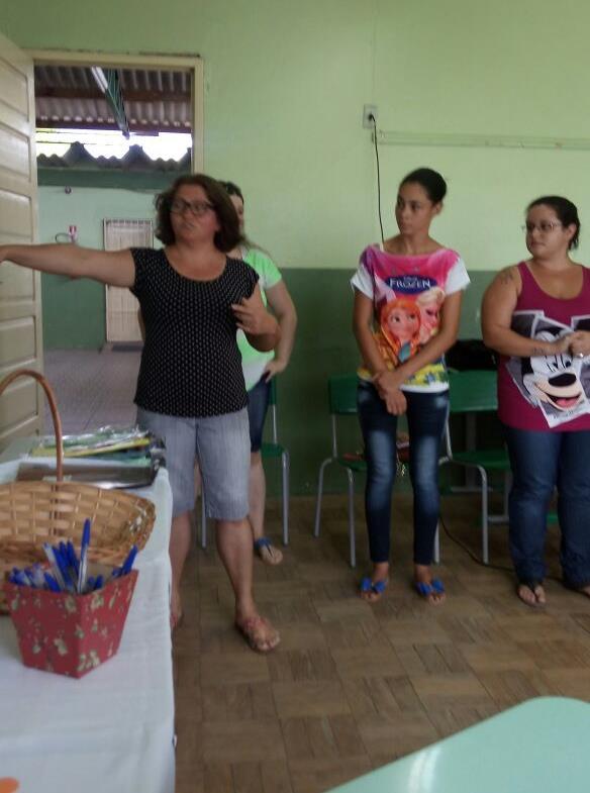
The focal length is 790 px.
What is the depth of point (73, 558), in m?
0.965
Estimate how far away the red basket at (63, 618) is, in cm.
92.7
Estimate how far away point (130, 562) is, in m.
1.009
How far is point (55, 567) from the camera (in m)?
0.955
